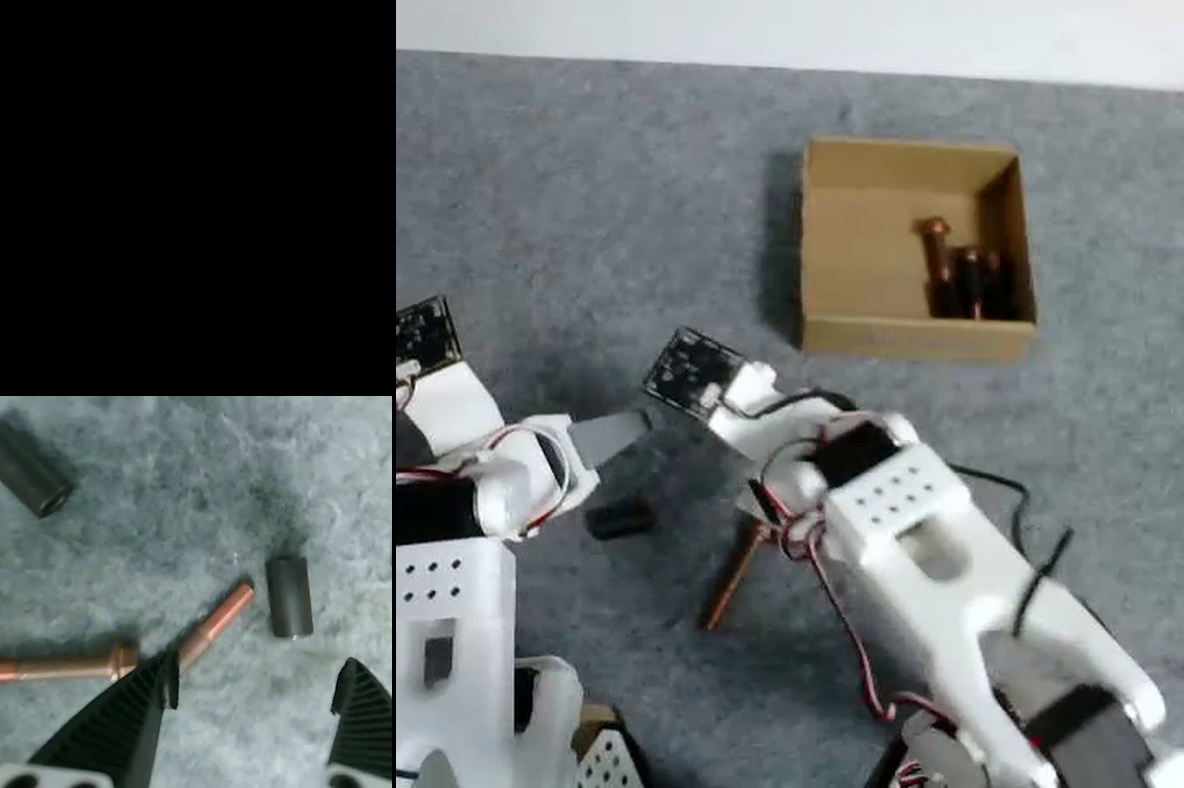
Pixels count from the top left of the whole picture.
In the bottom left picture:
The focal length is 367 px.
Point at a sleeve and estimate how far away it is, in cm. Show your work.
Location: (289, 596)
Endpoints: (285, 556), (293, 638)
Size in the image = √((293 − 285)² + (638 − 556)²) = 82 px
True size ≈ 3.6 cm
Depth = focal length × true size ÷ size in the image = 367 × 3.6 ÷ 82 = 16.1 cm
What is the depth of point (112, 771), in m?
0.081
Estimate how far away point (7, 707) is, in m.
0.154
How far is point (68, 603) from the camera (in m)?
0.156
